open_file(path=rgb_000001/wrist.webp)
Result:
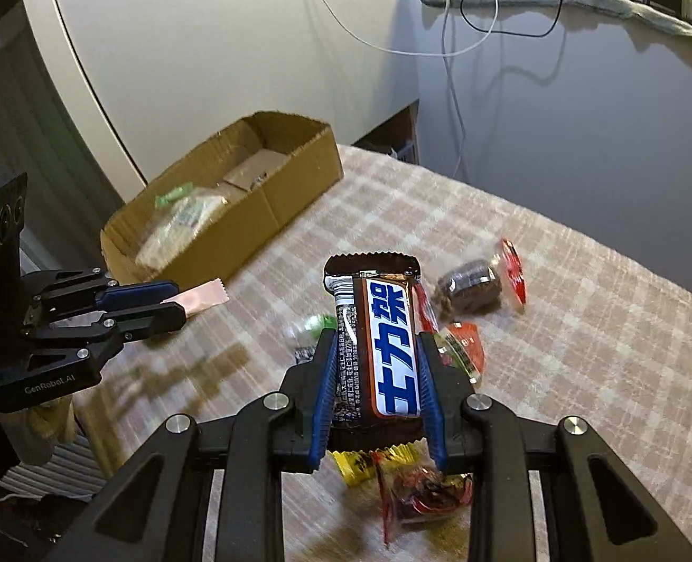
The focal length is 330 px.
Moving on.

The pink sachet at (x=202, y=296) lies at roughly 8 in from the camera.
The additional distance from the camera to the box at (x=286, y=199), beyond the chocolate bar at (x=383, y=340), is 7 in.
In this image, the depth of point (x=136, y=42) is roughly 10 in.
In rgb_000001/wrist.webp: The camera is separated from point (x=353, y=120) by 24 in.
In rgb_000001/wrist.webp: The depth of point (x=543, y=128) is 21 in.
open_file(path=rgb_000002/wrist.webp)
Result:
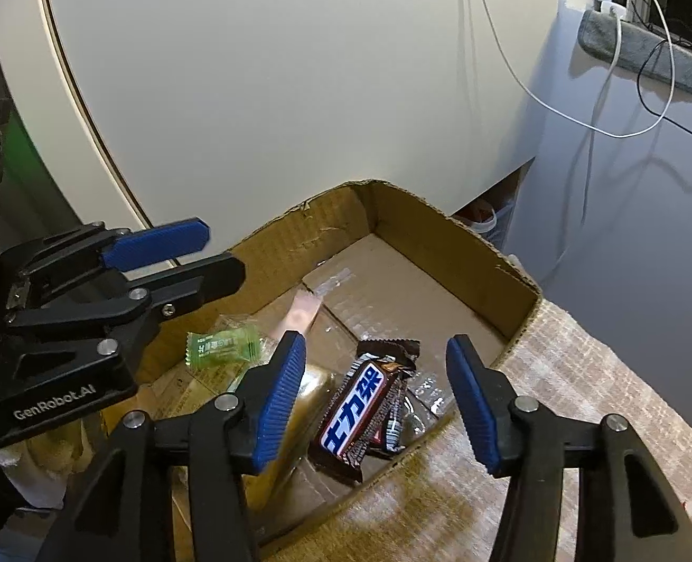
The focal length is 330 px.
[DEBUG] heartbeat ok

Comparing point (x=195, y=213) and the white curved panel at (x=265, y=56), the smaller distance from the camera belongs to the white curved panel at (x=265, y=56).
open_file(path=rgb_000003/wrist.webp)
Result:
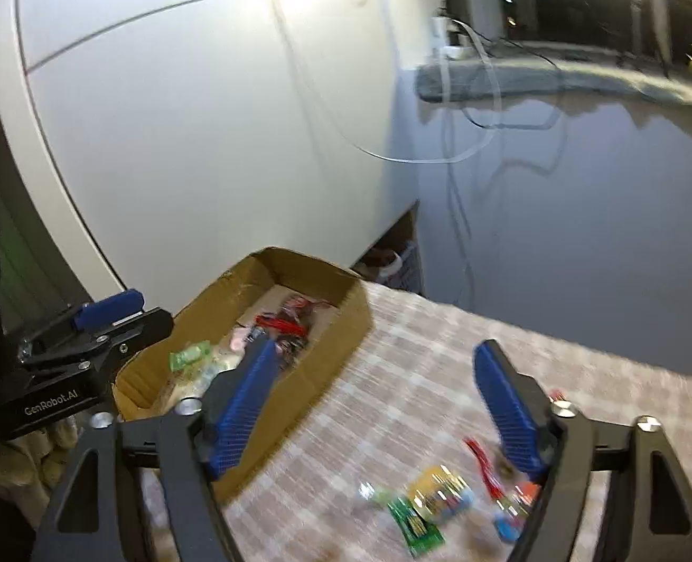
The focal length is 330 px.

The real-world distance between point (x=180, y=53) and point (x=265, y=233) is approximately 11 in.
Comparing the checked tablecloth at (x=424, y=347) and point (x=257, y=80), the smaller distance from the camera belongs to the checked tablecloth at (x=424, y=347).
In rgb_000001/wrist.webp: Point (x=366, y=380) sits 4 in from the camera.
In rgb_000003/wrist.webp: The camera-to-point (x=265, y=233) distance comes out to 18 in.
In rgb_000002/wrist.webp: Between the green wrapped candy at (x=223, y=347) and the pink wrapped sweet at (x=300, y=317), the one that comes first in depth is the green wrapped candy.
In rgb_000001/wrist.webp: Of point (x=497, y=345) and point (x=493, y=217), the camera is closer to point (x=497, y=345).
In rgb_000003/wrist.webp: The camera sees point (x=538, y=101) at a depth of 17 in.
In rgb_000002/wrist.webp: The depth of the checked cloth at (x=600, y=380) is 7 in.
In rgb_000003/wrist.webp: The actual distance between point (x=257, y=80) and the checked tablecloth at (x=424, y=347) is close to 16 in.
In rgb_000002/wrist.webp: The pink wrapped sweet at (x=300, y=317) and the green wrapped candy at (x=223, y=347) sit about 3 in from each other.
